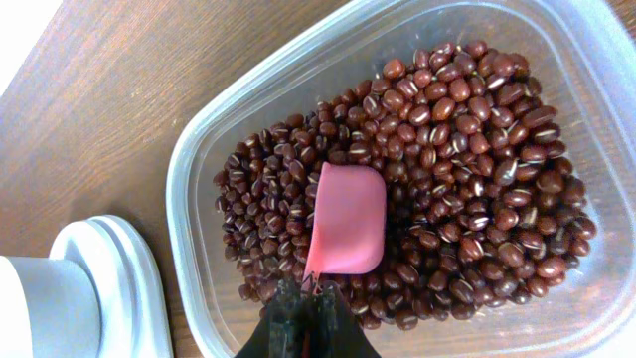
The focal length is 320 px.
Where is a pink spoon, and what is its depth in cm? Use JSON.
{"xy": [350, 213], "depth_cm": 11.2}
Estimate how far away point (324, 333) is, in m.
0.068
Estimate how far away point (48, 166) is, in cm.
41.9
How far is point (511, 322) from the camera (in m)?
0.136
